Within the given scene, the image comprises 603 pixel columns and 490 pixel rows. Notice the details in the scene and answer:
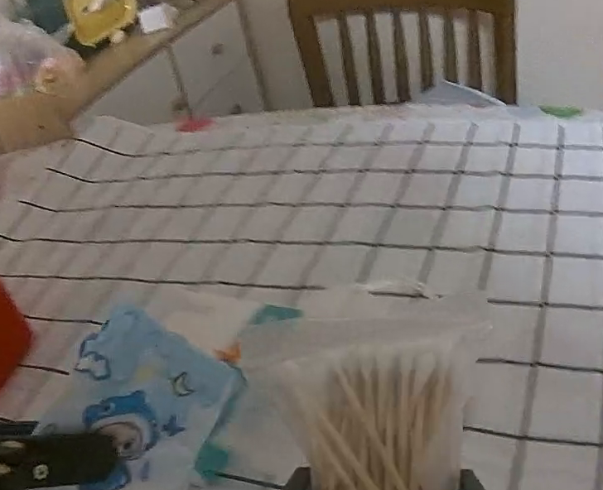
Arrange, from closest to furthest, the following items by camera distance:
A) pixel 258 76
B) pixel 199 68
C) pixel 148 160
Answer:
pixel 148 160 → pixel 199 68 → pixel 258 76

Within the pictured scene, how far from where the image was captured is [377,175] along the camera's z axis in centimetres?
49.7

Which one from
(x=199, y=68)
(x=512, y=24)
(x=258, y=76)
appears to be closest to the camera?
(x=512, y=24)

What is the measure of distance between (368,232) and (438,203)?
58 mm

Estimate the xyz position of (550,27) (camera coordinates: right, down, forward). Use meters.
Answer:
(0.472, -0.446, 1.100)

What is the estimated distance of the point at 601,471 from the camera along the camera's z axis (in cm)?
24.2

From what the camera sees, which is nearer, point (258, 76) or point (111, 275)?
point (111, 275)

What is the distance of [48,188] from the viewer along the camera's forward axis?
24.74 inches

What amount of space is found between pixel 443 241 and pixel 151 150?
0.374 metres

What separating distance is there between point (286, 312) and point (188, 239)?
164 millimetres

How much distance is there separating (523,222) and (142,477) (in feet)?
0.989

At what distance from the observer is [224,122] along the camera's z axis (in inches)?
26.55

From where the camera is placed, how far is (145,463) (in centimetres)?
22.2

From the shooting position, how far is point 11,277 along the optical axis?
1.731 feet

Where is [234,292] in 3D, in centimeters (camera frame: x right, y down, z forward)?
(-4.5, 3.2, 41.8)

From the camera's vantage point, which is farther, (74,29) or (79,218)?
(74,29)

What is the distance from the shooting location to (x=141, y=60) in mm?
961

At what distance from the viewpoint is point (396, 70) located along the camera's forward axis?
119.1 centimetres

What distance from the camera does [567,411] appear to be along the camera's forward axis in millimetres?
274

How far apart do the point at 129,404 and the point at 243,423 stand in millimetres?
94

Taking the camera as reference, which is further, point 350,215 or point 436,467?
point 350,215

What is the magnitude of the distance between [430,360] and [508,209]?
30.0 centimetres

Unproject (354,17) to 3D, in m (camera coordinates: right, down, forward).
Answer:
(0.095, -0.461, 1.185)
